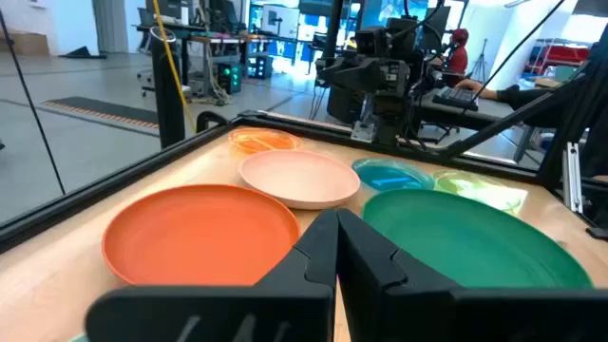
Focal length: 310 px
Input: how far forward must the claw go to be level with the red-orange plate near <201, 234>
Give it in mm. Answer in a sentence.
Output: Only counting the approach direction, the red-orange plate near <201, 234> is forward of the fingertip plane by 218 millimeters.
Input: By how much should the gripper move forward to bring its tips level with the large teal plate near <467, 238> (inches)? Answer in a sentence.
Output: The along-axis distance from the fingertips to the large teal plate near <467, 238> works out to 10.8 inches.
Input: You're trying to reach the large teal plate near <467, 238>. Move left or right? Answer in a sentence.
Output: Compared with the jaws, the large teal plate near <467, 238> is off to the right.
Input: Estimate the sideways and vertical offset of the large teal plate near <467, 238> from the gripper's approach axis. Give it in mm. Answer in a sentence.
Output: The alignment correction needed for the large teal plate near <467, 238> in the gripper's frame is 214 millimeters to the right and 175 millimeters down.
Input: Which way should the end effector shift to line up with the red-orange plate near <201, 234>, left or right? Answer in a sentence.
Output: The side of the gripper that the red-orange plate near <201, 234> is on is the left.
